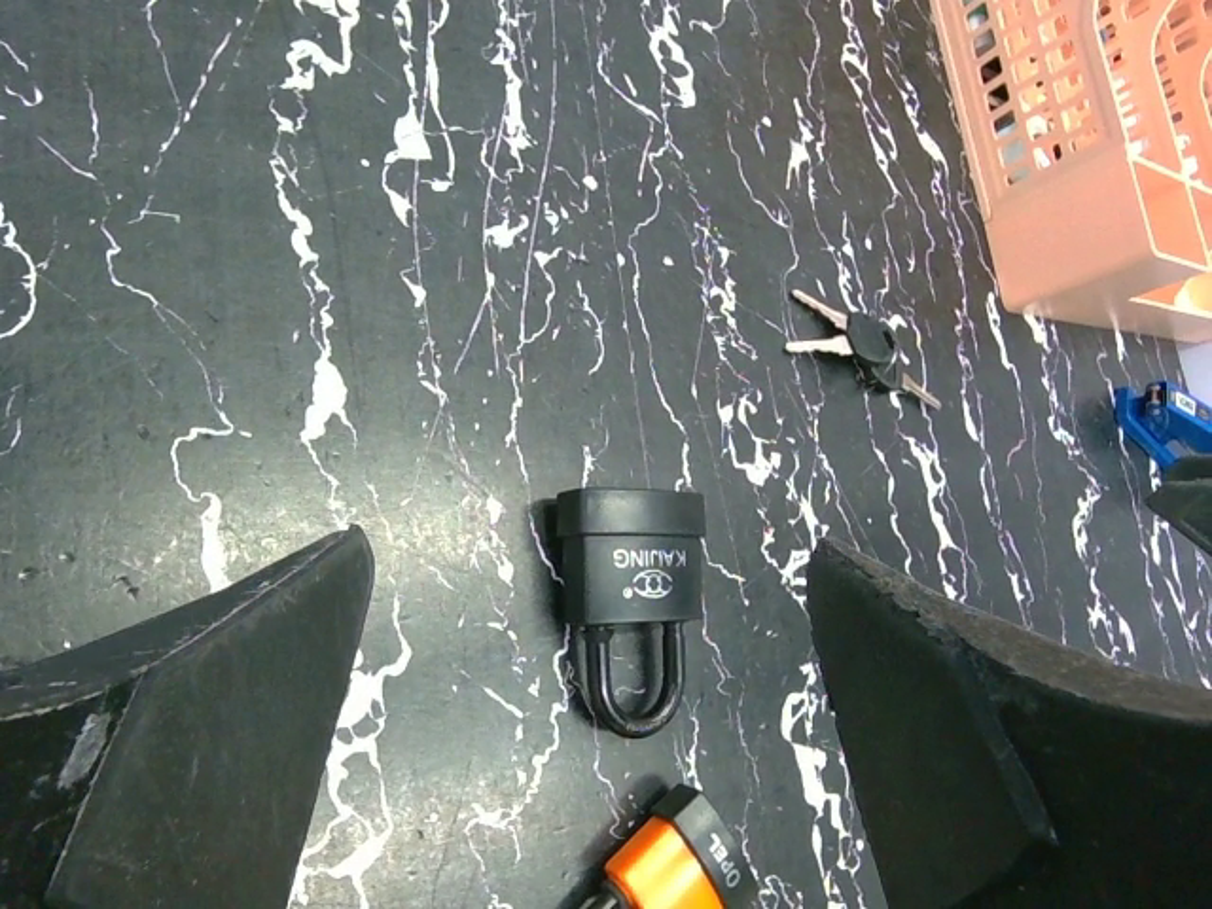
What's the physical length of the black KAIJING padlock at pixel [629, 540] (metres)?
Approx. 0.086 m.

